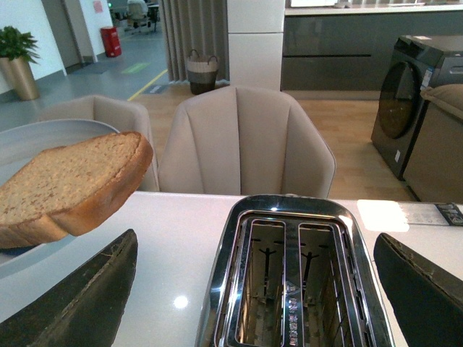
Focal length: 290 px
The in-plane displacement between the gripper axis and the toaster at x=289, y=275 amounts to 46mm right and 143mm down.
The toaster at x=289, y=275 sits 267mm from the camera.
